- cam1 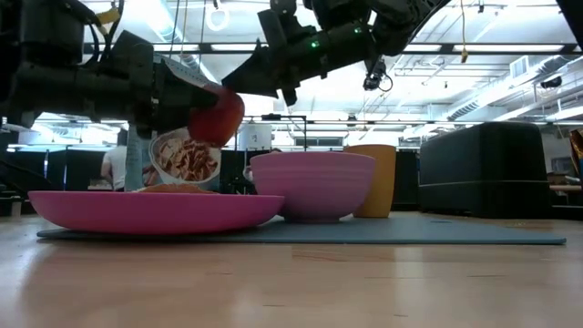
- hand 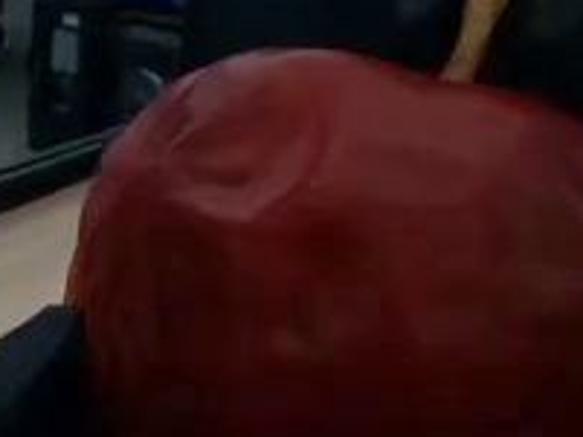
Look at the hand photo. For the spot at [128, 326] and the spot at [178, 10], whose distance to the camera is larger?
That's the spot at [178, 10].
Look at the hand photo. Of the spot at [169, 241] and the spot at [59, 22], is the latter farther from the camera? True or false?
true
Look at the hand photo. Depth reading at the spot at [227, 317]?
The spot at [227, 317] sits about 0.083m away.
